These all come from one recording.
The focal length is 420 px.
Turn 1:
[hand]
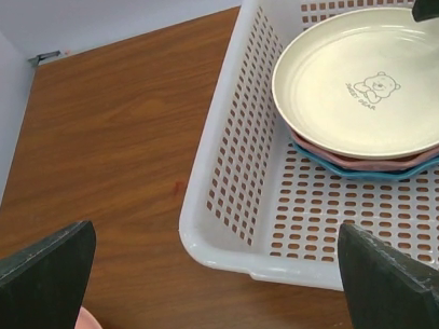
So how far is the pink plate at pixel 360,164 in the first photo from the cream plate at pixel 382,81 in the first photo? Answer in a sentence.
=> Measured point to point, the pink plate at pixel 360,164 in the first photo and the cream plate at pixel 382,81 in the first photo are 105 millimetres apart.
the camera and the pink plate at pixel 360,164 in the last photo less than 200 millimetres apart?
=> no
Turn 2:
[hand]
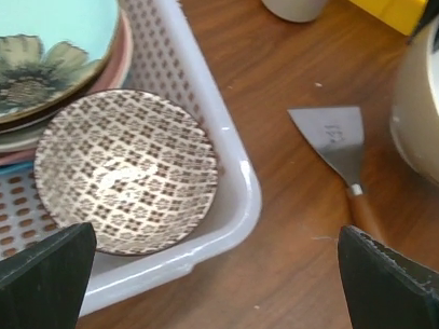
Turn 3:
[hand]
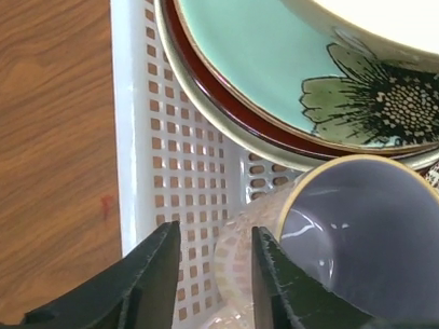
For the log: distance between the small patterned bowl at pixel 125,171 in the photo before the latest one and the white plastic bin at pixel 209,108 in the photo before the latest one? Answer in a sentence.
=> The distance separating the small patterned bowl at pixel 125,171 in the photo before the latest one and the white plastic bin at pixel 209,108 in the photo before the latest one is roughly 84 millimetres.
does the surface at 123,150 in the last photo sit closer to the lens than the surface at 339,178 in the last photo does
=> no
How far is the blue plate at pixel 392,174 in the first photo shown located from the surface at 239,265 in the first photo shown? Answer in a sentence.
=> The blue plate at pixel 392,174 in the first photo shown and the surface at 239,265 in the first photo shown are 175 millimetres apart.
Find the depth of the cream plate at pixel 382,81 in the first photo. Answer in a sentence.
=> The cream plate at pixel 382,81 in the first photo lies at roughly 410 millimetres from the camera.
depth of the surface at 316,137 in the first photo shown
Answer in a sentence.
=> In camera coordinates, the surface at 316,137 in the first photo shown has a depth of 383 millimetres.
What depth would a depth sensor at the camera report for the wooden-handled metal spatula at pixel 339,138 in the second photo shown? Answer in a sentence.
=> From where the picture was taken, the wooden-handled metal spatula at pixel 339,138 in the second photo shown is about 441 millimetres away.
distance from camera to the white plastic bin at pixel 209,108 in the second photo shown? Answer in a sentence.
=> Measured from the camera, the white plastic bin at pixel 209,108 in the second photo shown is 296 millimetres away.
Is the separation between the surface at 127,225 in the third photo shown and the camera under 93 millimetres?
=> no
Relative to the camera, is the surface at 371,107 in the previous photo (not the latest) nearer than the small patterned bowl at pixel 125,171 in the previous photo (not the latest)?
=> no
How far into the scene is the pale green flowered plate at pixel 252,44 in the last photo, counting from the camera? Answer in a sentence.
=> From where the picture was taken, the pale green flowered plate at pixel 252,44 in the last photo is about 202 millimetres away.
